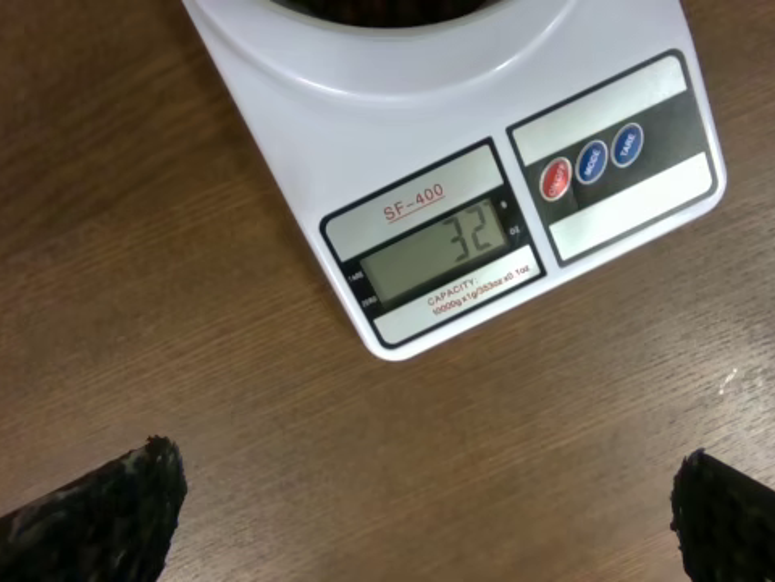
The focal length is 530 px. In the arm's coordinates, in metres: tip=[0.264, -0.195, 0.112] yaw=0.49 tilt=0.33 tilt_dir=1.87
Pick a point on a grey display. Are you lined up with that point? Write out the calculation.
Grey display: at (464, 236)
Spot straight below the gripper: (417, 346)
Gap right in the image ≈ 0.016 m
Gap up in the image ≈ 0.041 m
Image right, in the arm's axes = (cos(yaw), sin(yaw)) = (cos(0.49), sin(0.49)) = (0.882, 0.471)
Image up, in the arm's axes = (-sin(yaw), cos(yaw)) = (-0.471, 0.882)
Move = gap right * image right + gap up * image up = 0.016 * (0.882, 0.471) + 0.041 * (-0.471, 0.882) = (-0.005, 0.044) m
Goal = tip + move = (0.264, -0.195) + (-0.005, 0.044) = (0.259, -0.151) m
Distance to move = sqrt((-0.005)^2 + 0.044^2) = 0.044 m
Lined up (within 0.02 m)? 0.044 >= 0.02, so no
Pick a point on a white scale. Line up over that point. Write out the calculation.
White scale: at (490, 146)
Spot straight below the gripper: (417, 346)
Gap right in the image ≈ 0.025 m
Gap up in the image ≈ 0.072 m
Image right, in the arm's axes = (cos(yaw), sin(yaw)) = (cos(0.49), sin(0.49)) = (0.882, 0.471)
Image up, in the arm's axes = (-sin(yaw), cos(yaw)) = (-0.471, 0.882)
Move = gap right * image right + gap up * image up = 0.025 * (0.882, 0.471) + 0.072 * (-0.471, 0.882) = (-0.012, 0.075) m
Goal = tip + move = (0.264, -0.195) + (-0.012, 0.075) = (0.252, -0.120) m
Distance to move = sqrt((-0.012)^2 + 0.075^2) = 0.076 m
Lined up before moving (within 0.02 m)? 0.076 >= 0.02, so no
